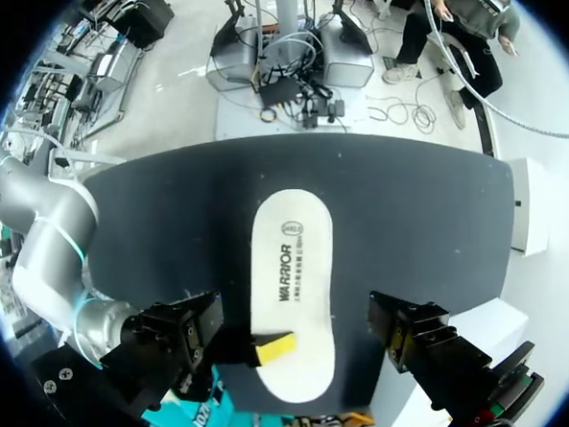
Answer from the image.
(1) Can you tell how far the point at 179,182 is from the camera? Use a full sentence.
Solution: The camera sees the point at 179,182 at a depth of 32.5 cm.
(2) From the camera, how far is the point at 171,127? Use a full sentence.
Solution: The distance between the lens and the point at 171,127 is 107.1 cm.
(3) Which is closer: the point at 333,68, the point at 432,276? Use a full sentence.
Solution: Comparing how far the point at 333,68 and the point at 432,276 are from the camera, the nearer is the point at 432,276.
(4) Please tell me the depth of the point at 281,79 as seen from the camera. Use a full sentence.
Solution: From the lens, the point at 281,79 is about 88.1 cm away.
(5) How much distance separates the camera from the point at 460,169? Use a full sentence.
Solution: Measured from the camera, the point at 460,169 is 28.1 cm away.
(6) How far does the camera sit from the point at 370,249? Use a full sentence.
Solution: The camera's distance to the point at 370,249 comes out to 30.5 cm.
